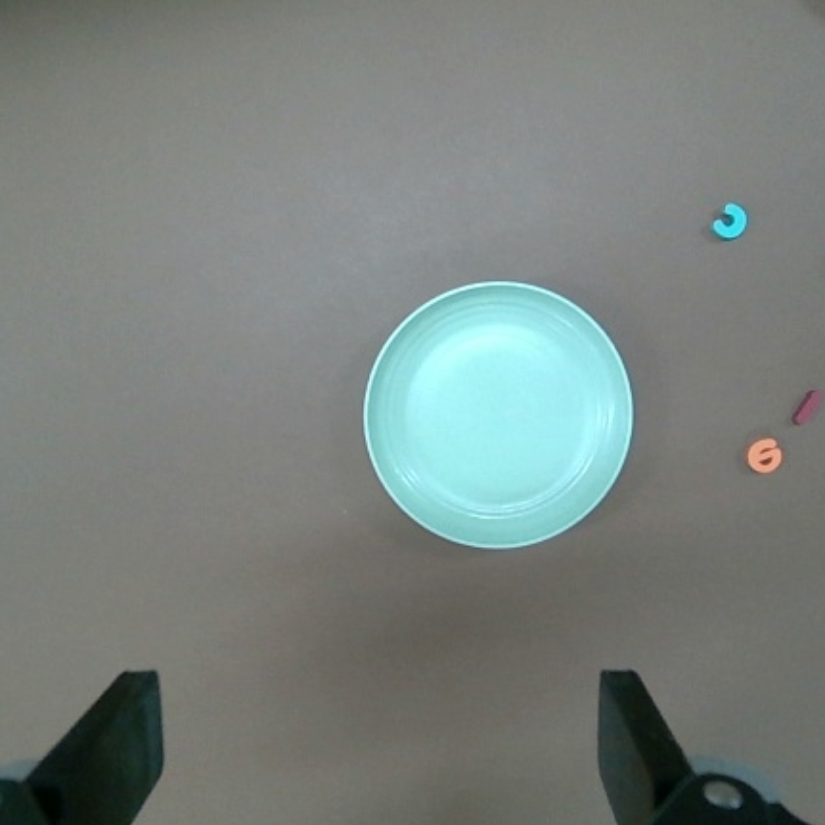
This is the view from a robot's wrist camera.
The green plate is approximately 0.197m in width.
